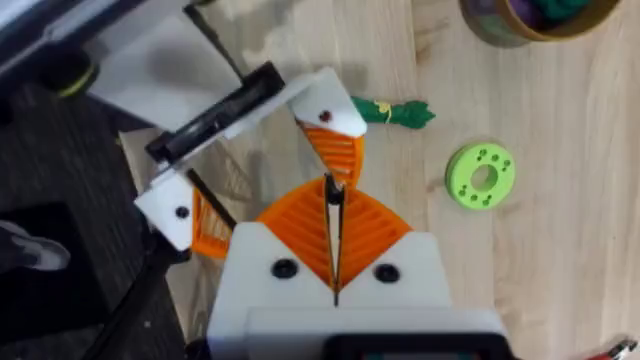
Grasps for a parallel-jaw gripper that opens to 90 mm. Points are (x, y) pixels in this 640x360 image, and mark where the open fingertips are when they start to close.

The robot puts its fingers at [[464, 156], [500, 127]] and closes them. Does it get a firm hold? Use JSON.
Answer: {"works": false, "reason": "finger_hits_object"}

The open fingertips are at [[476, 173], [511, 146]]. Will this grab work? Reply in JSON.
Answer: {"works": true}

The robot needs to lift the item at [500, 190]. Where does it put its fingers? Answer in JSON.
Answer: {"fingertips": [[469, 214], [479, 171]]}

